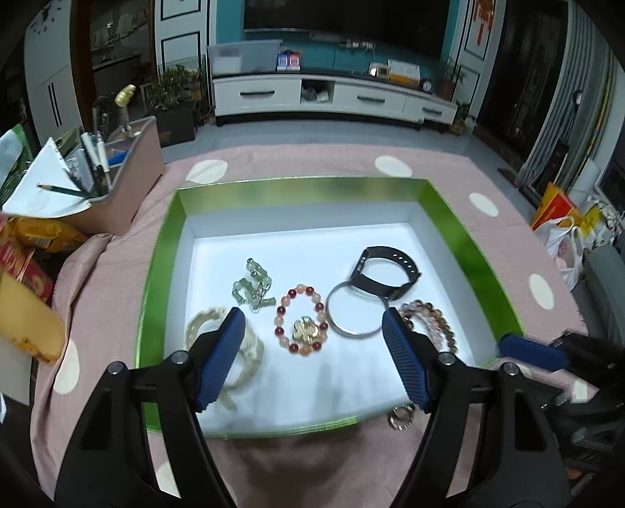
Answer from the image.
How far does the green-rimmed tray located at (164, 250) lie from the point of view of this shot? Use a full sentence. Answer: The depth of the green-rimmed tray located at (164, 250) is 169 mm.
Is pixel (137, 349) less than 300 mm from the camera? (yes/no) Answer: yes
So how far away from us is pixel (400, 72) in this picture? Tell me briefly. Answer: Pixel (400, 72) sits 1590 mm from the camera.
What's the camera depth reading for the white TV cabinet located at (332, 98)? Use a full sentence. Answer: The image puts the white TV cabinet located at (332, 98) at a depth of 1500 mm.
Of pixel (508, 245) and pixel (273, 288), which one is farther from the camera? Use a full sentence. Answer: Between pixel (273, 288) and pixel (508, 245), the more distant from the lens is pixel (508, 245).
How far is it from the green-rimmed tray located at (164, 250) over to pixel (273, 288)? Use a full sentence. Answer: In the real scene, the green-rimmed tray located at (164, 250) and pixel (273, 288) are separated by 107 mm, point to point.
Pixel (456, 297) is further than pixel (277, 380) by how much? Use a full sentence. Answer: How much farther pixel (456, 297) is than pixel (277, 380) from the camera: 47 mm.
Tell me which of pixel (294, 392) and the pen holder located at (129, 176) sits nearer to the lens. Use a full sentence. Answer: Of pixel (294, 392) and the pen holder located at (129, 176), the shallower in depth is pixel (294, 392).
